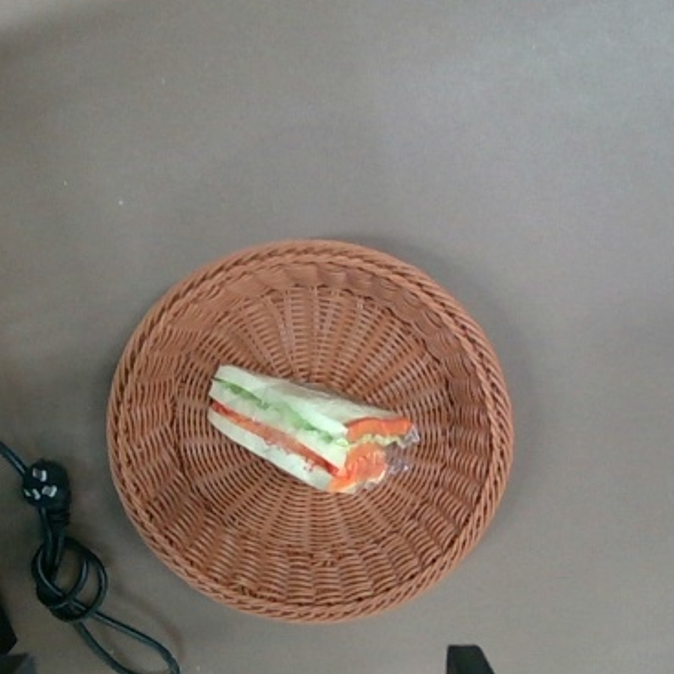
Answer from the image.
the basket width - 29.0 cm
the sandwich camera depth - 46.9 cm
